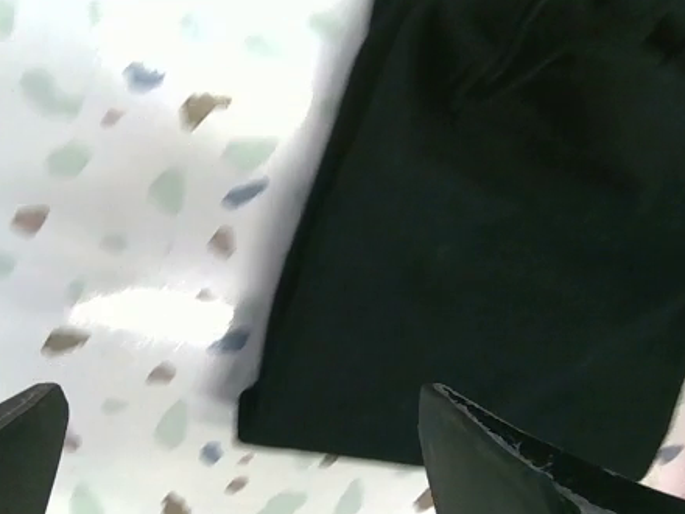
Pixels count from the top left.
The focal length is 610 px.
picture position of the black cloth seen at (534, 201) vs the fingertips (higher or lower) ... higher
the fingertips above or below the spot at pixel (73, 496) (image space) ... above
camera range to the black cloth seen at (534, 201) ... 9.8 in
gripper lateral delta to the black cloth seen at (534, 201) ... 4.6 in to the right
